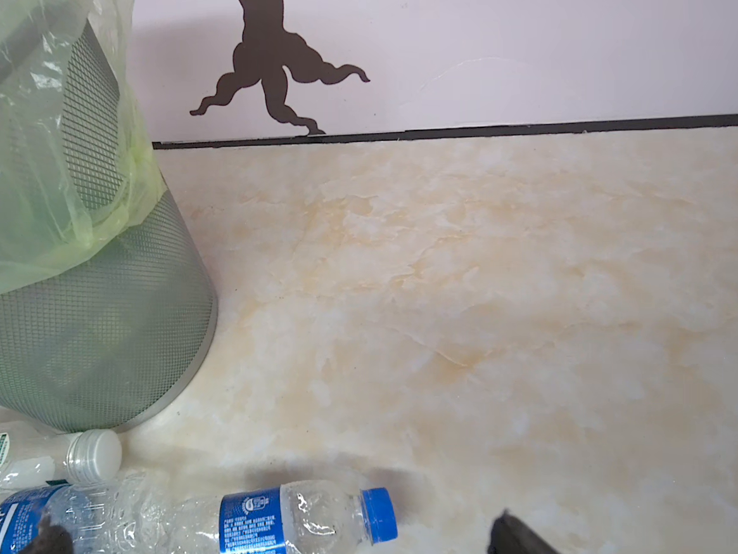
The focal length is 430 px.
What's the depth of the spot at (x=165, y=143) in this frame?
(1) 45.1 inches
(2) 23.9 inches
(2)
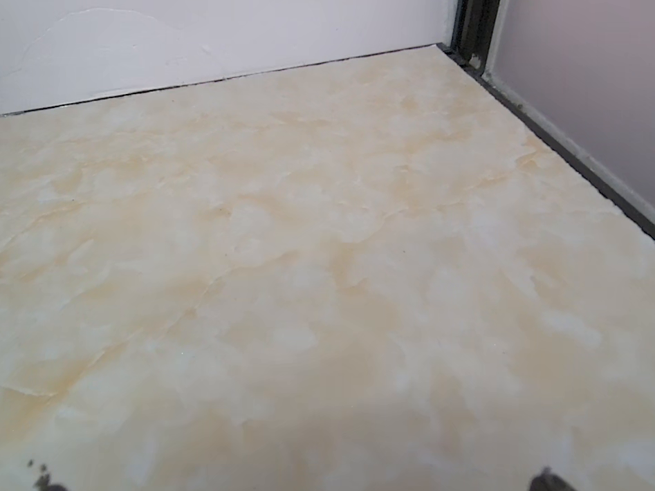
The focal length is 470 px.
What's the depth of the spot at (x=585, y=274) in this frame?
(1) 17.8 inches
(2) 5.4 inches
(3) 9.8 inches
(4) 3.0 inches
(3)
